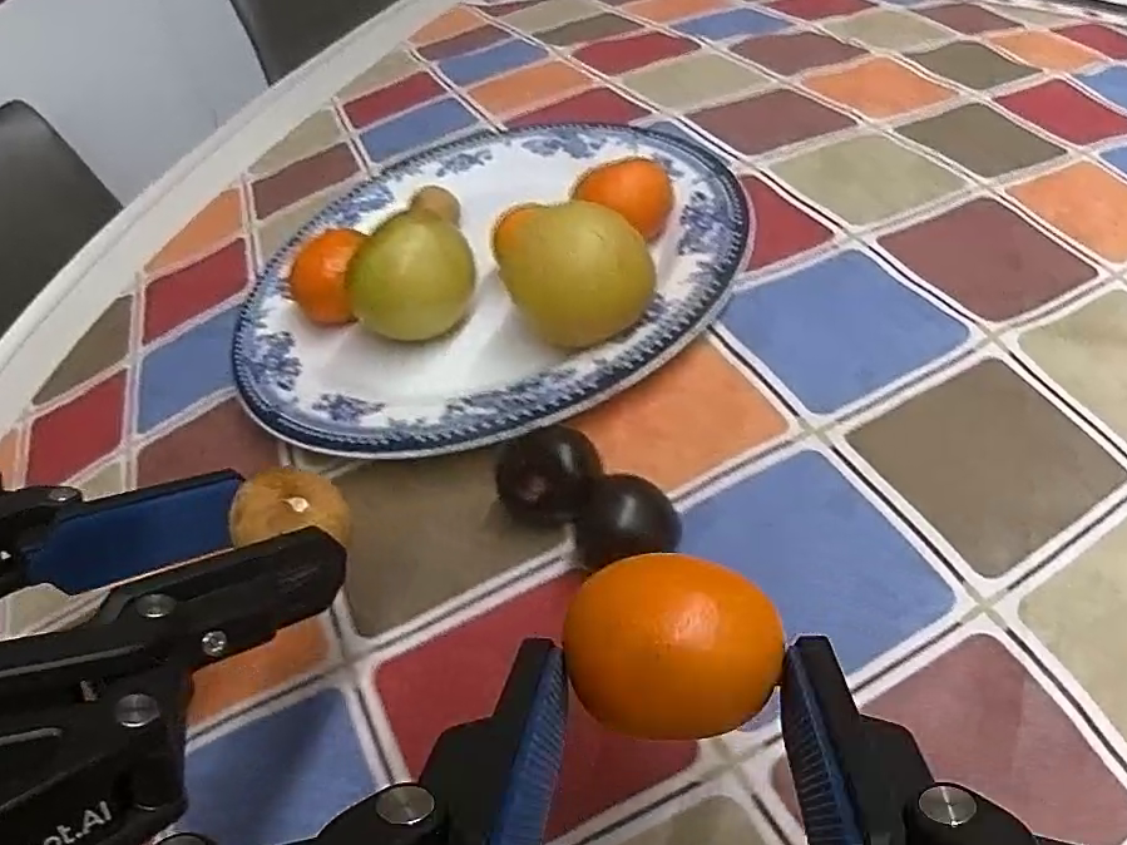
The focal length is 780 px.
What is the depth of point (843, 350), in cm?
25.2
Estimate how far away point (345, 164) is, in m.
0.410
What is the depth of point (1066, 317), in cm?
25.2
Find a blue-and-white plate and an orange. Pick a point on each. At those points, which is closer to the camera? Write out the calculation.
Blue-and-white plate: at (359, 395), depth ≈ 25.6 cm
Orange: at (672, 643), depth ≈ 10.8 cm
Compare the depths: 10.8 < 25.6
Closer to the camera: orange
